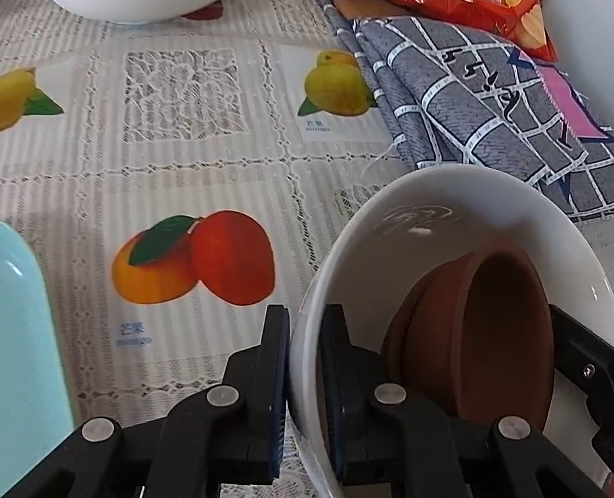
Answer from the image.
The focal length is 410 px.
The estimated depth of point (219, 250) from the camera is 0.209 m.
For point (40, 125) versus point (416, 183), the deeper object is point (40, 125).
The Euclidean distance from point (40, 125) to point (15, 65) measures 0.076 m.
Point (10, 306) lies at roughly 0.152 m from the camera.
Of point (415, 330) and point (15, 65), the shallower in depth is point (415, 330).
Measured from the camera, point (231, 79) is 0.260 m away.
